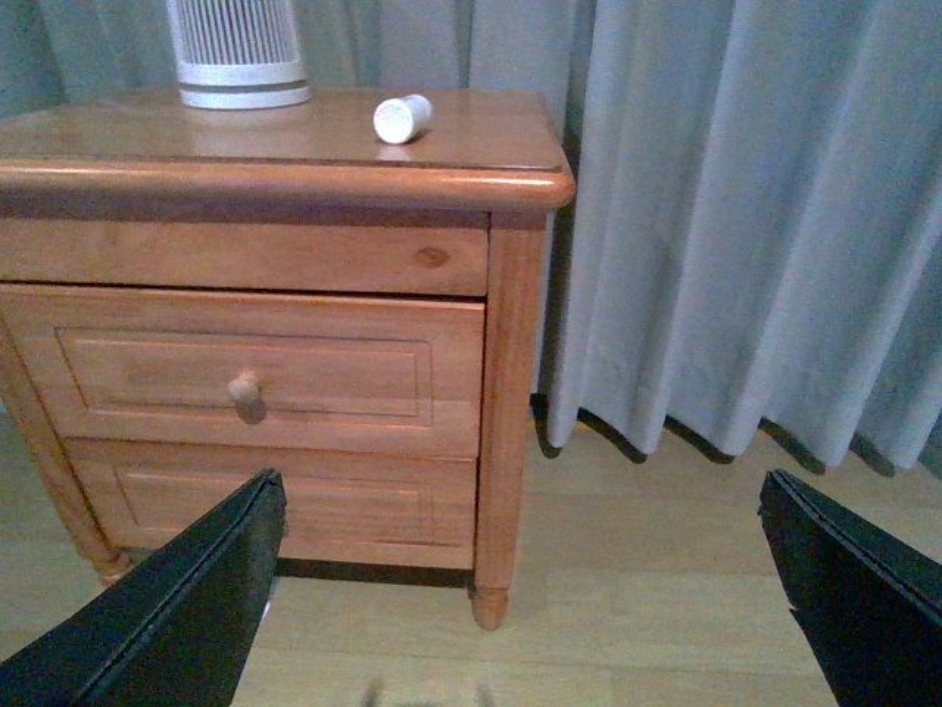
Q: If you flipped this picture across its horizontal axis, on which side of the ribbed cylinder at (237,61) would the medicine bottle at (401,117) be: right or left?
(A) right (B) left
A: (A) right
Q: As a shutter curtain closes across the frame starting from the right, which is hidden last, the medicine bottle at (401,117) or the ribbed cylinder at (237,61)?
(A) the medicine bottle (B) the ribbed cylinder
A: (B) the ribbed cylinder
